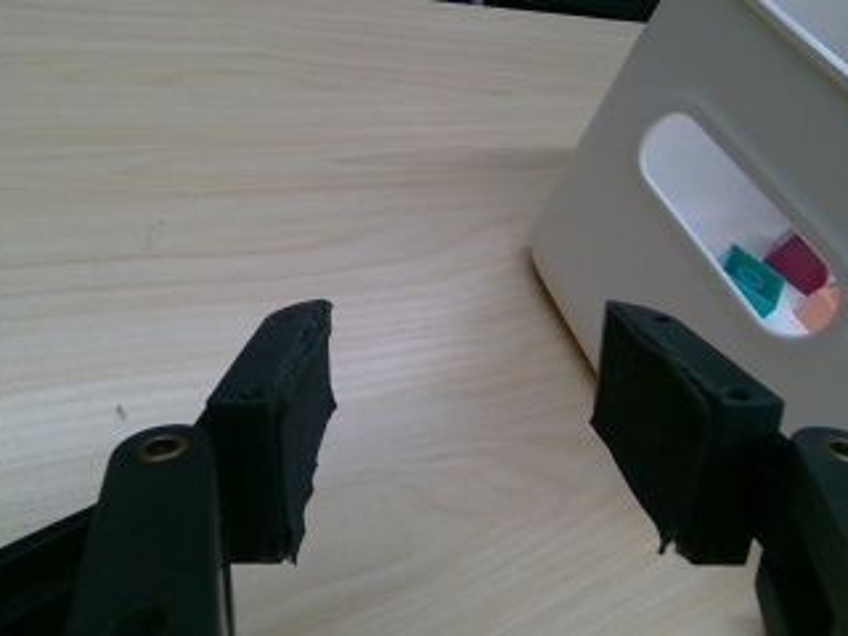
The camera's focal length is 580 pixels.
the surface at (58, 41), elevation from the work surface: 0.00 m
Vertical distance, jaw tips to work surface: 0.10 m
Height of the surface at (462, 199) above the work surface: 0.00 m
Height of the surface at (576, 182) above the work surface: 0.06 m
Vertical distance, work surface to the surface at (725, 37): 0.14 m
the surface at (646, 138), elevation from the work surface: 0.10 m
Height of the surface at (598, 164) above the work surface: 0.07 m
